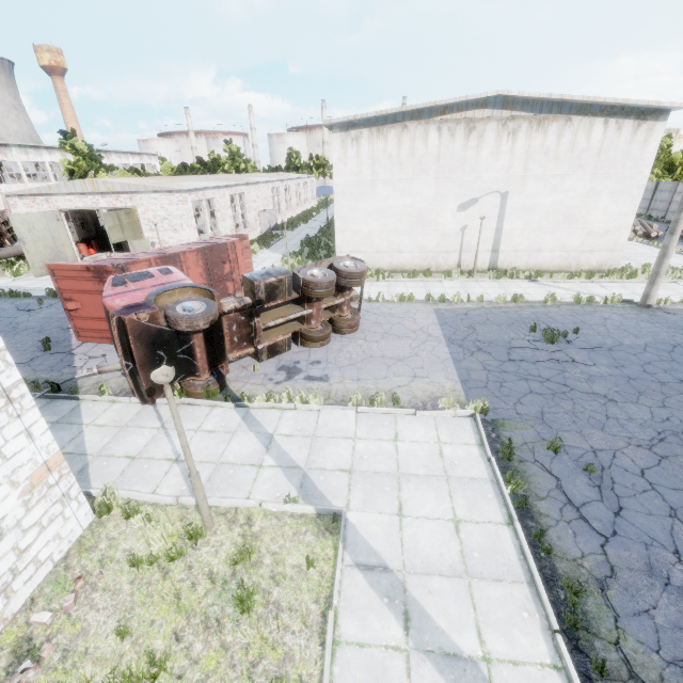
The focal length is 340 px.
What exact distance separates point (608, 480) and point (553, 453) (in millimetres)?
1033

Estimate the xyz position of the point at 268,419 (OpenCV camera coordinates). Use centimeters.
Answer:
(-192, 206, 898)

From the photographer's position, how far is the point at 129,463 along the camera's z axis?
775 cm

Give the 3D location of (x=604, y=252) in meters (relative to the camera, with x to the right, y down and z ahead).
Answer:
(14.98, -5.08, 19.45)

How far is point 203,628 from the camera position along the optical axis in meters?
4.90

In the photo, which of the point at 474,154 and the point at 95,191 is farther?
the point at 95,191

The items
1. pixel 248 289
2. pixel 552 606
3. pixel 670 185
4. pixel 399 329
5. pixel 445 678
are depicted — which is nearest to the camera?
pixel 445 678

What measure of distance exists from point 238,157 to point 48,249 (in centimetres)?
5320

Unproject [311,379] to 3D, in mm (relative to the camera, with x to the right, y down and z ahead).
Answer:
(-950, 1184, 10672)

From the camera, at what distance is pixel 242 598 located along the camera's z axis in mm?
5074

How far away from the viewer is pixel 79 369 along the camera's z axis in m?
11.6

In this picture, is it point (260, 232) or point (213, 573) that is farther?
point (260, 232)

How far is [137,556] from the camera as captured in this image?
222 inches

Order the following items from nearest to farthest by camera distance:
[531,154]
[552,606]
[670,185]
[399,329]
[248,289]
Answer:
[552,606] < [248,289] < [399,329] < [531,154] < [670,185]

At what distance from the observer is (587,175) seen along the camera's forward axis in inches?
704

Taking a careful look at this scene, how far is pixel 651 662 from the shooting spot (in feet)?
14.5

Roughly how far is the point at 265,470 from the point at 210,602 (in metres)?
2.58

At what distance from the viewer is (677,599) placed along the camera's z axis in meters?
5.05

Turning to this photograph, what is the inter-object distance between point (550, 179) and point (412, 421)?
1692cm

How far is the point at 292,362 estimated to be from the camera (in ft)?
38.3

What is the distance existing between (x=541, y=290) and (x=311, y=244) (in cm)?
1748

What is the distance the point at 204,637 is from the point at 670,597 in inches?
269
